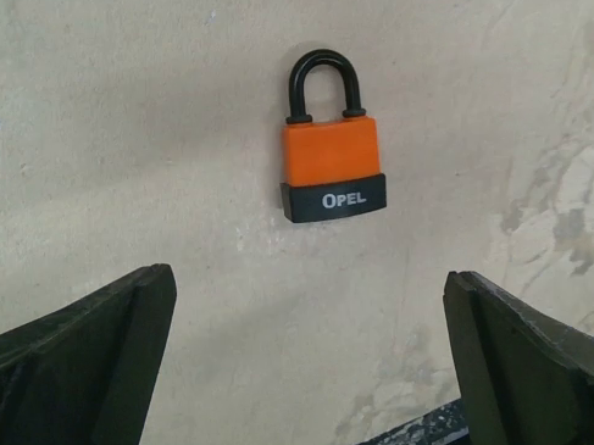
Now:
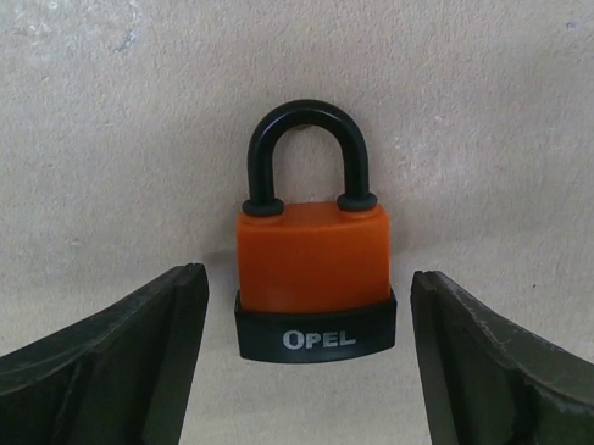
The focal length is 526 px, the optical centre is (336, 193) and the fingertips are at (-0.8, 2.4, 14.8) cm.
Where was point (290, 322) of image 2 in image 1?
[326, 188]
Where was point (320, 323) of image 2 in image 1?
[344, 188]
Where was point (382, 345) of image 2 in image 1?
[381, 204]
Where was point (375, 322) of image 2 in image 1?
[376, 187]
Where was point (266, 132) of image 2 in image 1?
[301, 69]
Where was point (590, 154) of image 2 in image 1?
[477, 83]
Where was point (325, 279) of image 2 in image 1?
[346, 155]
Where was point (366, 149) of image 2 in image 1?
[358, 77]
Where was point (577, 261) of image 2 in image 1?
[479, 155]
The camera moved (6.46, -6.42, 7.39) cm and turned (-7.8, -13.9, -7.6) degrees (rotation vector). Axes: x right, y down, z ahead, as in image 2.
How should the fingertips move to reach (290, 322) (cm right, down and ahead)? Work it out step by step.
Same point in image 1: (326, 188)
Lens distortion: small
With the camera's turn undone = (326, 188) rotated by (7.8, 13.9, 7.6) degrees = (462, 122)
Shift in y = 122 - 322 = -200 px
Pixels from centre = 122 - 193 = -71 px
Depth = (focal length * move down - pixels from centre * move ahead) / shift = (526 * (-6.42) - (-71) * 7.39) / (-200) = (-3376.92 - (-524.69)) / (-200) = -2852.23 / (-200) = 14.3 cm
Right of the camera = (x - centre x) * depth / focal length = (290 - 336) * 14.3 / 526 = -1.3 cm
Down from the camera = (y - centre y) * depth / focal length = (322 - 193) * 14.3 / 526 = 3.5 cm
From the fingertips = (right, down, depth) - fingertips = (-1.3, 3.5, 14.3) - (-0.8, 2.4, 14.8) = (-0.5, 1.1, -0.5) cm
Between the fingers? yes
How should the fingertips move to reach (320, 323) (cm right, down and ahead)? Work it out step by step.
Same point in image 1: (344, 188)
Lens distortion: small
With the camera's turn undone = (344, 188) rotated by (7.8, 13.9, 7.6) degrees = (481, 124)
Shift in y = 124 - 323 = -199 px
Pixels from centre = 124 - 193 = -69 px
Depth = (focal length * move down - pixels from centre * move ahead) / shift = (526 * (-6.42) - (-69) * 7.39) / (-199) = (-3376.92 - (-509.91)) / (-199) = -2867.01 / (-199) = 14.4 cm
Right of the camera = (x - centre x) * depth / focal length = (320 - 336) * 14.4 / 526 = -0.4 cm
Down from the camera = (y - centre y) * depth / focal length = (323 - 193) * 14.4 / 526 = 3.6 cm
From the fingertips = (right, down, depth) - fingertips = (-0.4, 3.6, 14.4) - (-0.8, 2.4, 14.8) = (0.4, 1.2, -0.4) cm
Between the fingers? yes
